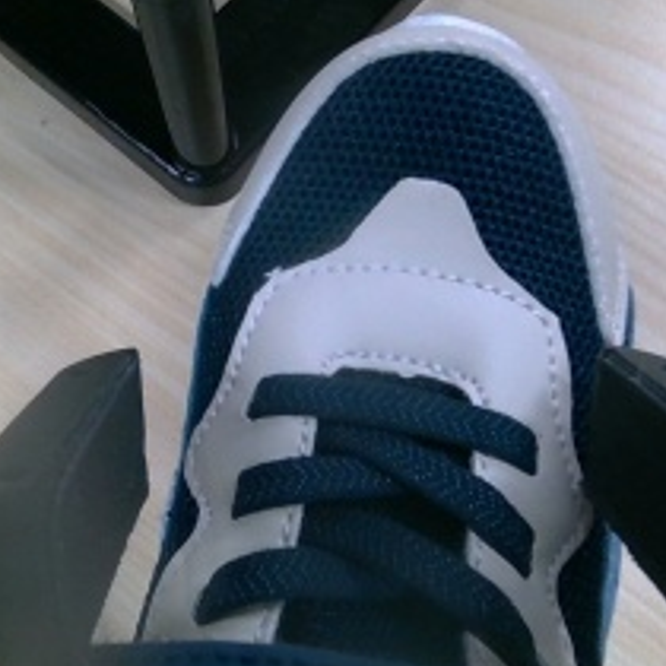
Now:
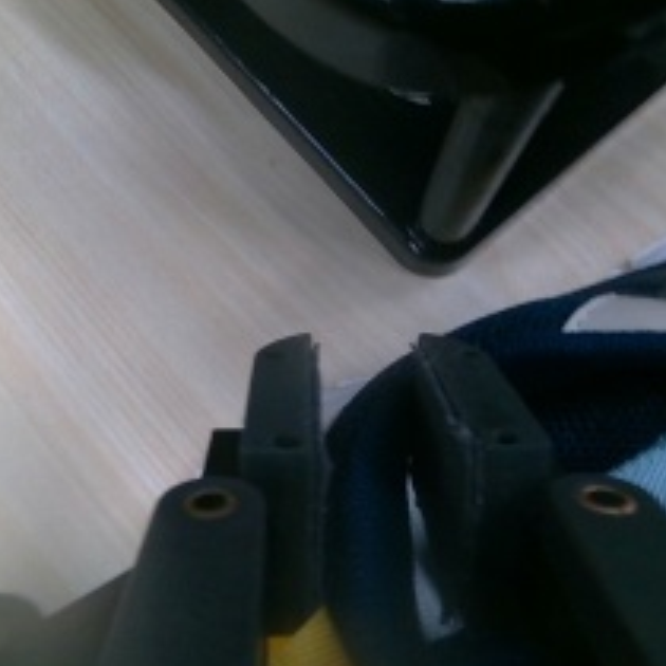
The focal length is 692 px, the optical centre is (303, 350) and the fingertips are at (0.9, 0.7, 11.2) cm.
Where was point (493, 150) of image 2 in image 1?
[184, 41]
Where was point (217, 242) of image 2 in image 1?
out of view
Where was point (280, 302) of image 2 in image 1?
[65, 250]
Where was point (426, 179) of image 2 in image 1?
[159, 96]
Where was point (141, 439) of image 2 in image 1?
out of view
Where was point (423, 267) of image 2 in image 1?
[198, 196]
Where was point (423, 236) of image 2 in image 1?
[188, 164]
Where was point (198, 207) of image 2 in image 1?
out of view
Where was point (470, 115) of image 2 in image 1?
[139, 4]
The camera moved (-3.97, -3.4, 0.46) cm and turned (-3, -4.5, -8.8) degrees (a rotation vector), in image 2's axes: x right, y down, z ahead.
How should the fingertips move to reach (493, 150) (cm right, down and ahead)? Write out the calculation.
Match in image 1: (184, 41)
Lens distortion: small
Without the rotation = (184, 41) rotated by (3, 4.5, 8.8) degrees = (289, -12)
Shift in x = 289 - 493 = -204 px
Pixels from centre = 289 - 303 = -14 px
Depth = (focal length * move right - pixels from centre * move ahead) / shift = (692 * (-3.97) - (-14) * 0.46) / (-204) = (-2747.24 - (-6.44)) / (-204) = -2740.8 / (-204) = 13.4 cm
Right of the camera = (x - centre x) * depth / focal length = (493 - 303) * 13.4 / 692 = 3.7 cm
Down from the camera = (y - centre y) * depth / focal length = (150 - 350) * 13.4 / 692 = -3.9 cm
From the fingertips = (right, down, depth) - fingertips = (3.7, -3.9, 13.4) - (0.9, 0.7, 11.2) = (2.8, -4.6, 2.2) cm
Would the fingertips close on that exact spot? no
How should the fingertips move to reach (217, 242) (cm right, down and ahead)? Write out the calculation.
Match in image 1: out of view, so can't triangulate
Depth by eye: about 19.7 cm
Right of the camera = (x - centre x) * depth / focal length = (217 - 303) * 19.7 / 692 = -2.4 cm
Down from the camera = (y - centre y) * depth / focal length = (242 - 350) * 19.7 / 692 = -3.1 cm
From the fingertips = (right, down, depth) - fingertips = (-2.4, -3.1, 19.7) - (0.9, 0.7, 11.2) = (-3.3, -3.8, 8.5) cm
Would the fingertips close on that exact spot? no
